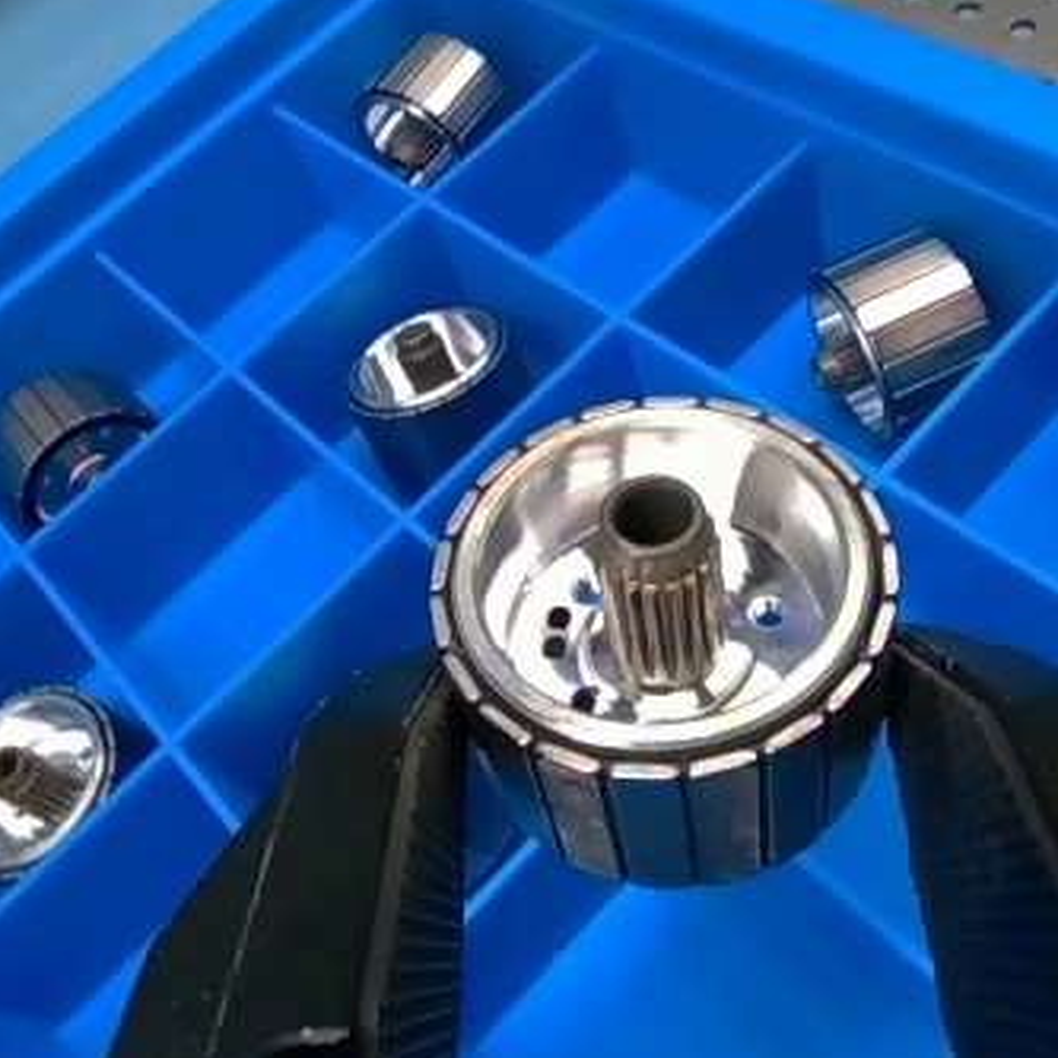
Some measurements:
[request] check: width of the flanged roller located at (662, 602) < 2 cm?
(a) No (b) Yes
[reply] a
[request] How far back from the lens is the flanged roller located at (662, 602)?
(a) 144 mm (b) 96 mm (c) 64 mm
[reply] b
